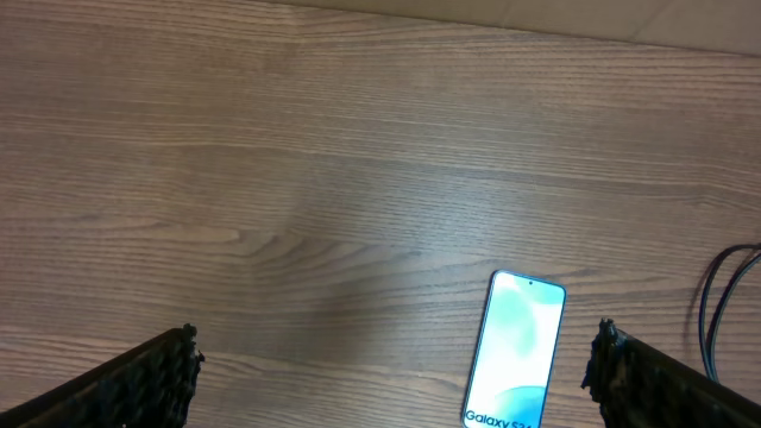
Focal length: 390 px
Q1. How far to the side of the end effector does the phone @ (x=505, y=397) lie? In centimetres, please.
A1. With respect to the gripper tips, the lateral displacement of the phone @ (x=505, y=397) is 12.1 cm right.

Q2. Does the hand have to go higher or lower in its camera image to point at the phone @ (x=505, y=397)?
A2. In my own camera frame, to point at the phone @ (x=505, y=397) I have to go down.

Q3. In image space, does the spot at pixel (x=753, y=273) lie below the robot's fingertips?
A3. No.

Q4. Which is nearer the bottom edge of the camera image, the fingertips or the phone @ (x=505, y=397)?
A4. The phone @ (x=505, y=397) is nearer the bottom of the camera image than the fingertips.

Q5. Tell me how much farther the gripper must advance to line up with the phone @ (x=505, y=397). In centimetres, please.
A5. The approach depth from the fingertips to the phone @ (x=505, y=397) is about 18.8 cm.

